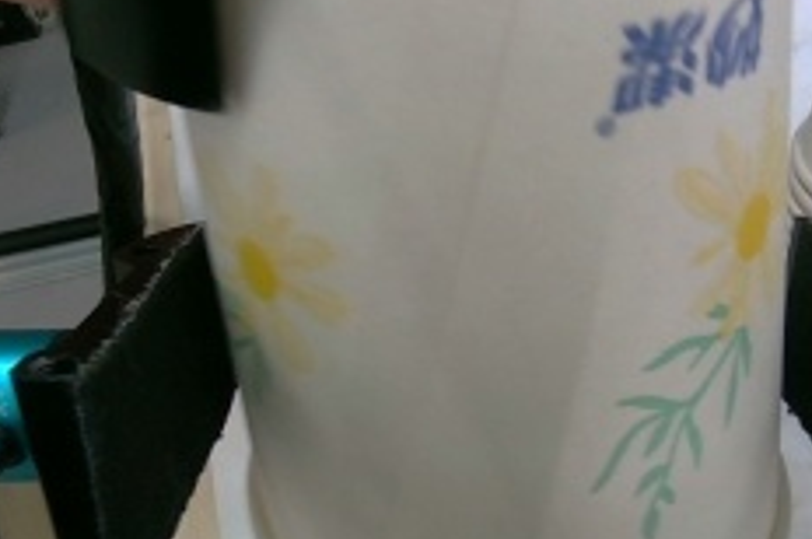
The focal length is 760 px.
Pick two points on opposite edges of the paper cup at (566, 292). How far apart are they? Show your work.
Real span ≈ 6.3 cm
Endpoints: (222, 292), (782, 292)
Span in the image = 782 − 222 = 560 px
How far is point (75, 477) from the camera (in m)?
0.070
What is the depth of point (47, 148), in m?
1.688
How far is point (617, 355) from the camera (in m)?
0.074
